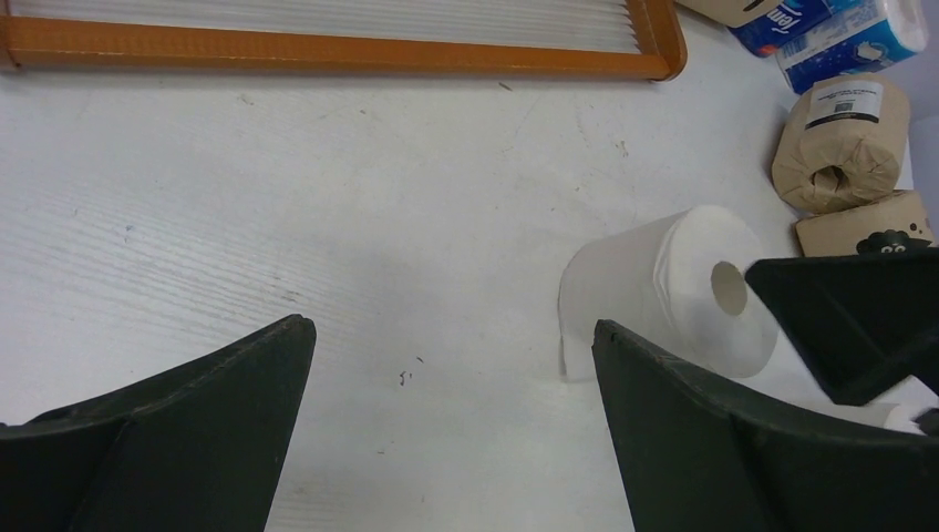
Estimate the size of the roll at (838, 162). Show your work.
Physical size ≈ 14.7 cm
Endpoints: (821, 213), (868, 74)
Apparent size = sqrt((868 - 821)^2 + (213 - 74)^2) = 147 px
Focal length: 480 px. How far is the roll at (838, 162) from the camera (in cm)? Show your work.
Distance from the camera = focal length * physical size / apparent size = 480 * 14.7 / 147 = 48.0 cm
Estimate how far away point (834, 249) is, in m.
0.487
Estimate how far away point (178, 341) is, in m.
0.244
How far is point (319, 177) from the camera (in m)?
0.296
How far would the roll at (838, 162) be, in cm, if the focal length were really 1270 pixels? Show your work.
Distance from the camera = focal length * physical size / apparent size = 1270 * 14.7 / 147 = 127.0 cm
